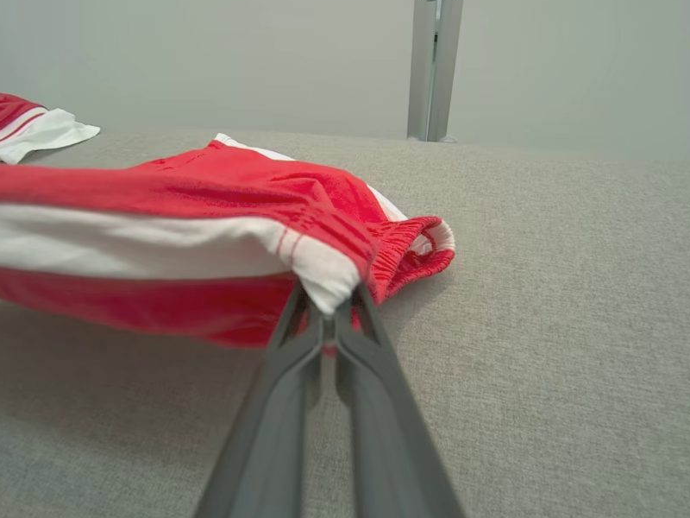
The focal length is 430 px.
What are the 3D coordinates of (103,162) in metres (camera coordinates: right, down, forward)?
(-0.243, -0.097, 0.405)

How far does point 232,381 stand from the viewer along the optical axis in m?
0.20

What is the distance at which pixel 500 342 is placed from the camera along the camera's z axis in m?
0.22

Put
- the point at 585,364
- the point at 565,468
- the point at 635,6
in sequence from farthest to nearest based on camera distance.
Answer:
the point at 635,6
the point at 585,364
the point at 565,468

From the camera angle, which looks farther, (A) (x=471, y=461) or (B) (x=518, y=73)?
(B) (x=518, y=73)

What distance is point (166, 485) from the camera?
0.17m

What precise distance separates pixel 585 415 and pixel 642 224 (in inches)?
6.81

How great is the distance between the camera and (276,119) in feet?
2.59

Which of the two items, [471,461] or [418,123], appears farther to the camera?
[418,123]

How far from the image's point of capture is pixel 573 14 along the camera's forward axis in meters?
0.61

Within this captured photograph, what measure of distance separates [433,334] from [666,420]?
105mm

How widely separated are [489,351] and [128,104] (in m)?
0.88

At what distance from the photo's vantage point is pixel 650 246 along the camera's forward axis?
284mm

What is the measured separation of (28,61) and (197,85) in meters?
0.39

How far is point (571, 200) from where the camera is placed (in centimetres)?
32.7

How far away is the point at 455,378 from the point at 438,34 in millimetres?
616

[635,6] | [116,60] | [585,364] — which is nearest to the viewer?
[585,364]

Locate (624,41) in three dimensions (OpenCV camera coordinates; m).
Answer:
(0.401, -0.312, 0.615)

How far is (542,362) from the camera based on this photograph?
0.21 meters

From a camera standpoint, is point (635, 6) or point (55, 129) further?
point (635, 6)

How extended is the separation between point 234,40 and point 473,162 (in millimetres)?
542

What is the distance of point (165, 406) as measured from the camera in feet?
0.65

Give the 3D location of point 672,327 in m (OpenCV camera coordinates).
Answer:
(0.171, 0.036, 0.232)
